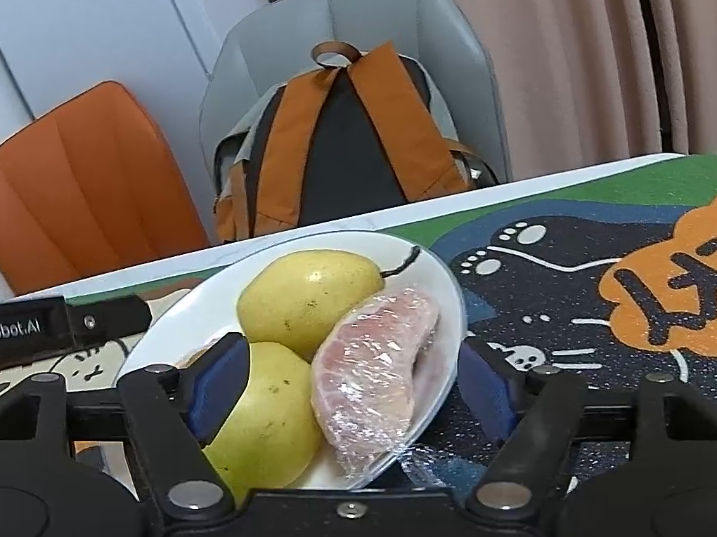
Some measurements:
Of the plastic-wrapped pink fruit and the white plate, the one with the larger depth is the white plate.
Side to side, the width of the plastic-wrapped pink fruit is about 4.3 cm.
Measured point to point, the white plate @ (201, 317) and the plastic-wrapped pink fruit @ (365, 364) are 15.2 cm apart.
